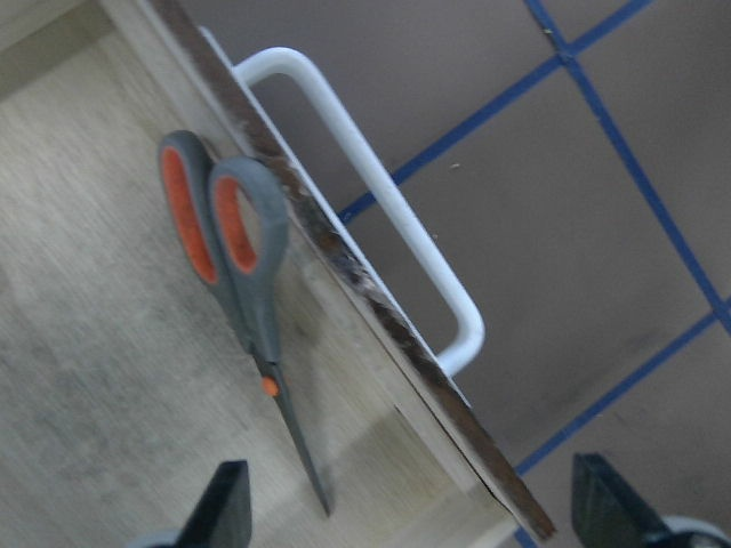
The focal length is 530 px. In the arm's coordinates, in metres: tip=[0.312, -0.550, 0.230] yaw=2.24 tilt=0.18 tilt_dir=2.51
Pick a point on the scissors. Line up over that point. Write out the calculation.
Scissors: at (237, 273)
Spot straight below the gripper: (356, 378)
Offset right in the image ≈ -0.054 m
Offset up in the image ≈ 0.058 m
Image right, in the arm's axes = (cos(yaw), sin(yaw)) = (cos(2.24), sin(2.24)) = (-0.620, 0.784)
Image up, in the arm's axes = (-sin(yaw), cos(yaw)) = (-0.784, -0.620)
Move = offset right × image right + offset up × image up = -0.054 × (-0.620, 0.784) + 0.058 × (-0.784, -0.620) = (-0.012, -0.078) m
Target = tip + move = (0.312, -0.550) + (-0.012, -0.078) = (0.300, -0.628) m
Distance to move = √((-0.012)² + (-0.078)²) = 0.079 m
Lined up already (within 0.02 m)? 0.079 ≥ 0.02, so no
